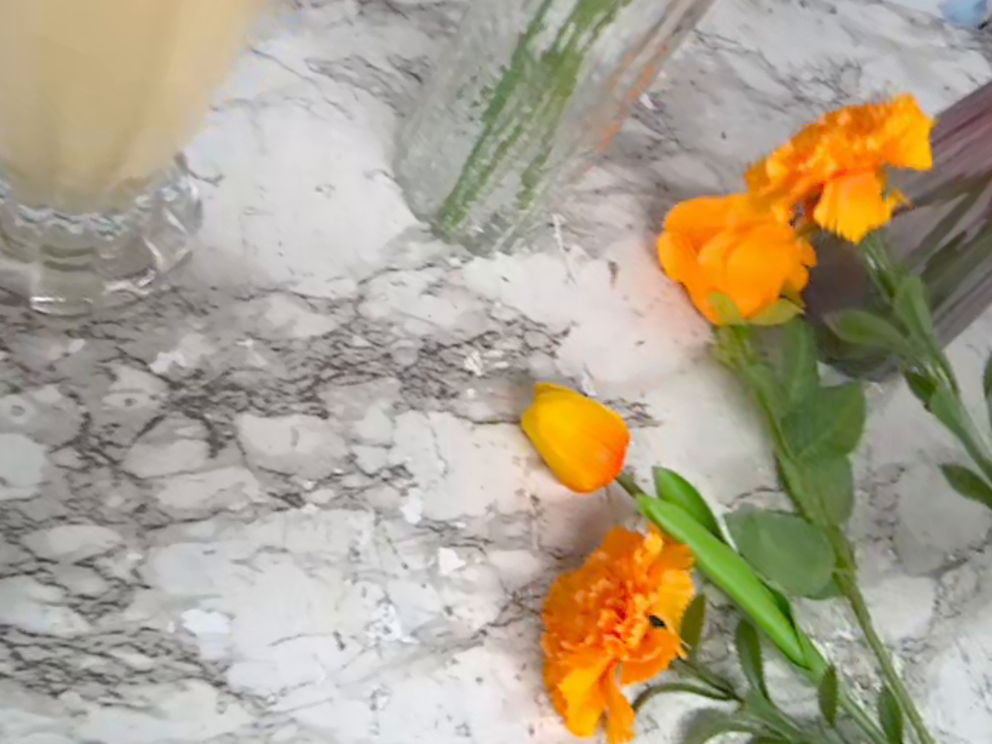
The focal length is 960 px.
From the camera, how far is the orange tulip located at column 577, row 434? Tell me briefly.
Depth: 37.1cm.
Ignore everything else; how wide is the orange rose located at column 730, row 243? Tell me briefly.
Around 5.6cm across.
